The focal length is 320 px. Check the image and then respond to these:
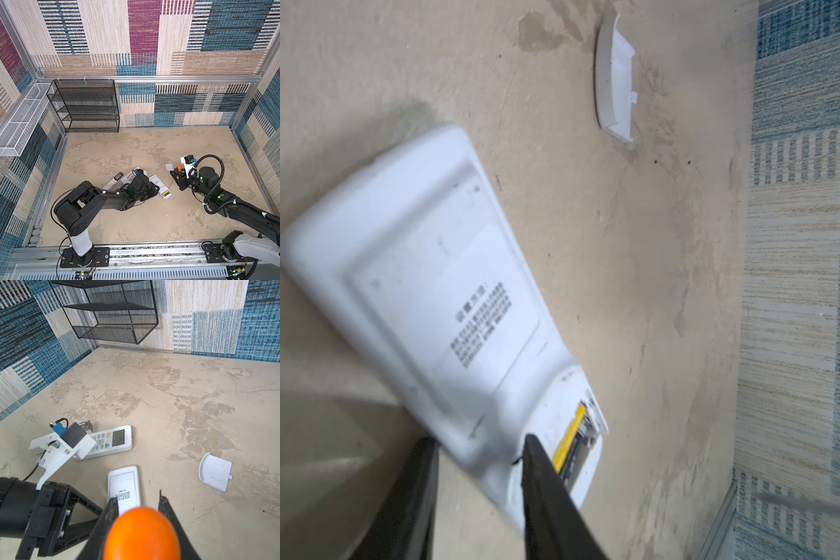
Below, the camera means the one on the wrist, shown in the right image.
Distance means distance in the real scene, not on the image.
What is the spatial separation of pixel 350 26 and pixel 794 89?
0.691 metres

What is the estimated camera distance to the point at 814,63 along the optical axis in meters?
0.580

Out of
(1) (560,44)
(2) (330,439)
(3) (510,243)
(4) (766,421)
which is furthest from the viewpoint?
(4) (766,421)

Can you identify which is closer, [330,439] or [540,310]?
[330,439]

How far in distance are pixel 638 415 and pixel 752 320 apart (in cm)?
43.9

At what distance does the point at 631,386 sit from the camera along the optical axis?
227mm

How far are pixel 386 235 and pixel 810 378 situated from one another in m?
0.651

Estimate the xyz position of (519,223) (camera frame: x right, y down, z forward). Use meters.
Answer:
(-0.017, -0.021, 0.125)

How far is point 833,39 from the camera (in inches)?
22.50

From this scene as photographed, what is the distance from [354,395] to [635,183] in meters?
0.193

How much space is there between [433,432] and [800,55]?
732 mm

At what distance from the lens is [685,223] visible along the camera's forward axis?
312mm

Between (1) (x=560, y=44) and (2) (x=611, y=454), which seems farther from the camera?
(2) (x=611, y=454)

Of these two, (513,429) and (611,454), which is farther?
(611,454)

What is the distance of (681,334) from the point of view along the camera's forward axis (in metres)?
0.315

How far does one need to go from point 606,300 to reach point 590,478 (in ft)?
0.273

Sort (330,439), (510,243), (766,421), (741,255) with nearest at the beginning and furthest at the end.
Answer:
(330,439), (510,243), (741,255), (766,421)

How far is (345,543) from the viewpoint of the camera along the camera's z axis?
7.4 cm

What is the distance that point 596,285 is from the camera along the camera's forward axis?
18.0 centimetres

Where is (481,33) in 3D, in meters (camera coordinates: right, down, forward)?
(-0.027, -0.078, 0.103)

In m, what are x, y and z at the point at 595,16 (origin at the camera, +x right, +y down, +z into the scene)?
(0.016, -0.123, 0.166)

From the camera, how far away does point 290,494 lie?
62 millimetres

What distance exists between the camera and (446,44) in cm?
9.2
